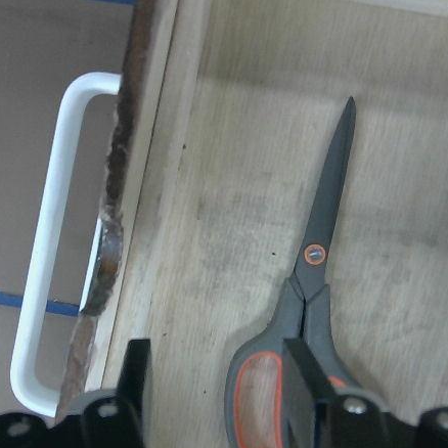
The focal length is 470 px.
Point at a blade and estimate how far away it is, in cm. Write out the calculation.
Position in the image: (312, 259)
Opposite edges: (304, 298), (340, 117)
Size in the image = sqrt((340 - 304)**2 + (298 - 117)**2) = 185 px
Actual size ~ 9.3 cm
Distance from the camera = focal length * actual size / size in the image = 470 * 9.3 / 185 = 23.6 cm
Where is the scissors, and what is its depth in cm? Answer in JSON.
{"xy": [301, 315], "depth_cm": 24.0}
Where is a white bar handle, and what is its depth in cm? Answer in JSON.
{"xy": [35, 396], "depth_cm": 22.7}
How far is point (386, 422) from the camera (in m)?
0.102
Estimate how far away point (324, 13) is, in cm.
24.0
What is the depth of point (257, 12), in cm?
24.5
